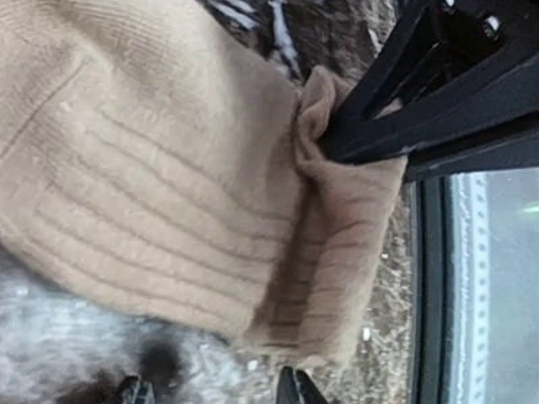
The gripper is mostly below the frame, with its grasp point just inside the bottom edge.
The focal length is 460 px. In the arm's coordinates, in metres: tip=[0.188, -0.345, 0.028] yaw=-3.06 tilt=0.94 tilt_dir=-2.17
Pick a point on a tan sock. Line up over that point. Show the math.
Tan sock: at (130, 149)
Spot straight below the gripper: (168, 376)
Offset right in the picture ≈ -0.017 m
Offset up in the picture ≈ 0.052 m
Picture right, in the arm's axes = (cos(yaw), sin(yaw)) = (cos(-3.06), sin(-3.06)) = (-0.997, -0.082)
Picture up, in the arm's axes = (-sin(yaw), cos(yaw)) = (0.082, -0.997)
Move = offset right × picture right + offset up × picture up = -0.017 × (-0.997, -0.082) + 0.052 × (0.082, -0.997) = (0.021, -0.050) m
New position = tip + move = (0.188, -0.345) + (0.021, -0.050) = (0.209, -0.395) m
Length of the move = √(0.021² + (-0.050)²) = 0.054 m
Lined up already (within 0.02 m)? 0.054 ≥ 0.02, so no
